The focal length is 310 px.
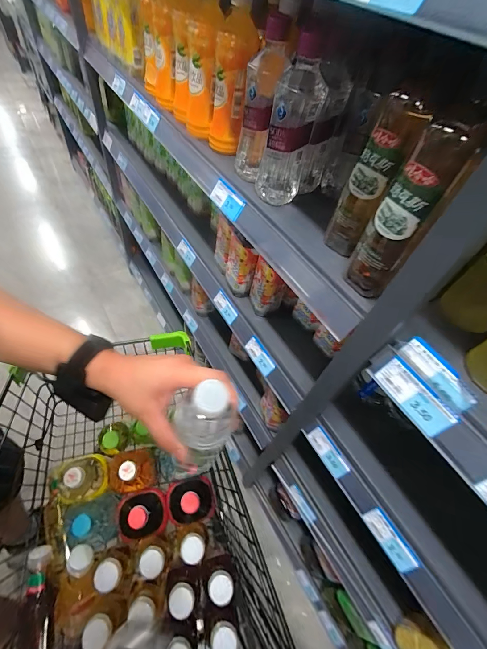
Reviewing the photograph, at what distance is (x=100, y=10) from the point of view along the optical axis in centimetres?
74.6

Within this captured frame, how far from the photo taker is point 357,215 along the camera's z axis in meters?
0.38

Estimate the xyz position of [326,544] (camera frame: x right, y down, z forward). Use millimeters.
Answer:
(179, 481, 722)

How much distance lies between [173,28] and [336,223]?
468 millimetres

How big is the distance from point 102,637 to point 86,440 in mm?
395

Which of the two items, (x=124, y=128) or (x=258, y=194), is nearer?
(x=258, y=194)

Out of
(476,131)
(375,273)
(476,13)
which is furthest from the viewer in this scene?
(375,273)

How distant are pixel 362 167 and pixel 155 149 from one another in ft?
2.58

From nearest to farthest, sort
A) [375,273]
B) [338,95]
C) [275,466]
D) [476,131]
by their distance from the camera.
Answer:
1. [476,131]
2. [375,273]
3. [338,95]
4. [275,466]

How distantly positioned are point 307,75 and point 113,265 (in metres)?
1.58

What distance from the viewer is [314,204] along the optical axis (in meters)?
0.50

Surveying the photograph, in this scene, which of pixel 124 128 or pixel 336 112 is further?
pixel 124 128

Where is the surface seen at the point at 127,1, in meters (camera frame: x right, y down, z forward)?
(-0.259, -0.724, 0.634)

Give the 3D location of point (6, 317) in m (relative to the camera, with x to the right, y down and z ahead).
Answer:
(-0.251, -0.008, 0.310)

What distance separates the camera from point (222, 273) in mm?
707

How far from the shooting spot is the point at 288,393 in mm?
587

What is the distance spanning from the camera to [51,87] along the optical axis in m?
1.86

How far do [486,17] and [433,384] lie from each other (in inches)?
11.38

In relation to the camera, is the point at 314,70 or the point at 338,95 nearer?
the point at 314,70

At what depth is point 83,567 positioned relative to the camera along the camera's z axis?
0.52 m

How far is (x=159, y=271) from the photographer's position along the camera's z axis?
1.12m

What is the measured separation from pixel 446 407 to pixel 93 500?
0.61 meters

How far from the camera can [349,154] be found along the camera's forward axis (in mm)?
454
